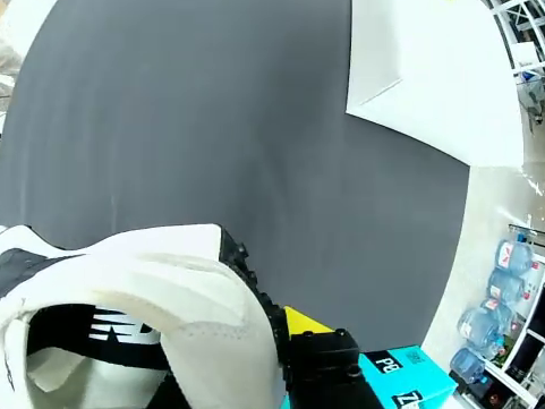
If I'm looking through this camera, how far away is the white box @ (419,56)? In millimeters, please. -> That's 326 millimeters.
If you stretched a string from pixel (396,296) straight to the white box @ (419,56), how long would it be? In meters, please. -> Around 0.456 meters.
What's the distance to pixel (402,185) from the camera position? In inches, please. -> That's 13.5 inches.
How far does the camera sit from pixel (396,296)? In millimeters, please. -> 363 millimeters, roughly.
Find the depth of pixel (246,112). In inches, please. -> 11.8 inches from the camera.
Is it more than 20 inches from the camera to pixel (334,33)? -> no
